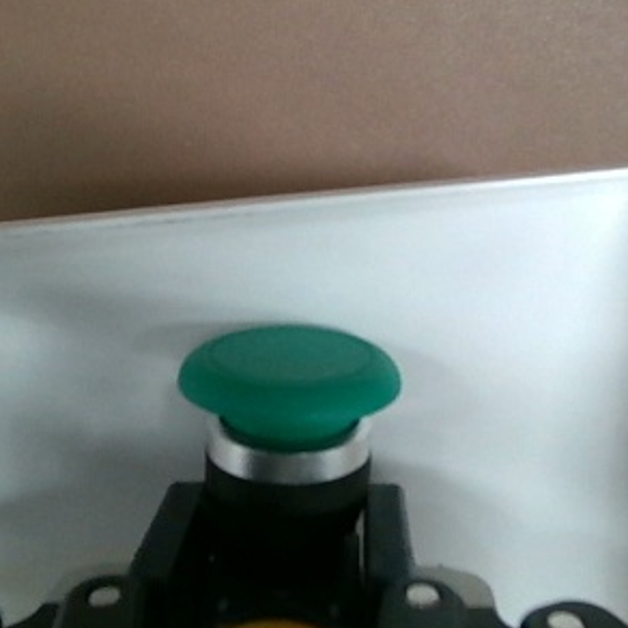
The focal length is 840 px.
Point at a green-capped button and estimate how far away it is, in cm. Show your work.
Position in the image: (289, 390)
Endpoints: (181, 388), (398, 388)
Apparent size = 398 - 181 = 217 px
True size: about 3.9 cm
Distance = focal length * true size / apparent size = 840 * 3.9 / 217 = 15.1 cm
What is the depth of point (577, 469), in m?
0.18
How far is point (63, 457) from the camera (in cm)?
17.6
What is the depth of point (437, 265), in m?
0.17
